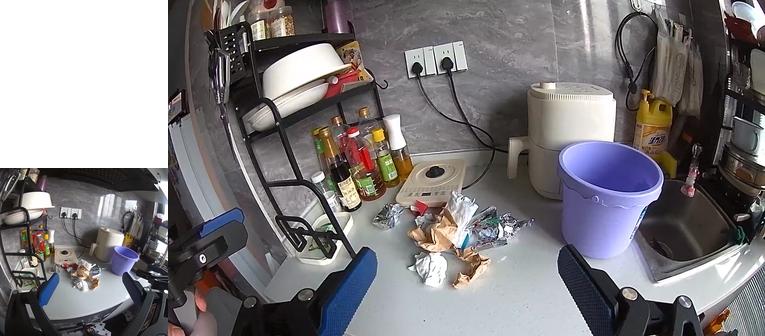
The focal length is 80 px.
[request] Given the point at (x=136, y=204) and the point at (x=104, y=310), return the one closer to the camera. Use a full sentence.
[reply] Of the point at (x=104, y=310) and the point at (x=136, y=204), the one nearer the lens is the point at (x=104, y=310).
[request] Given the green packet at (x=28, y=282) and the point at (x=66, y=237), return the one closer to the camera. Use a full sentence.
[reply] Of the point at (x=66, y=237) and the green packet at (x=28, y=282), the one nearer the lens is the green packet at (x=28, y=282).
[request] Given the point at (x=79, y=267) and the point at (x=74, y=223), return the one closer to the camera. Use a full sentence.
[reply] Of the point at (x=74, y=223) and the point at (x=79, y=267), the one nearer the lens is the point at (x=79, y=267).
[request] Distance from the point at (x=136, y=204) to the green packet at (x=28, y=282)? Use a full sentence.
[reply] Measured in 3D, the distance from the green packet at (x=28, y=282) to the point at (x=136, y=204) is 49.2 inches.
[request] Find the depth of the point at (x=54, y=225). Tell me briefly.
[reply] The point at (x=54, y=225) is at a depth of 24.0 inches.
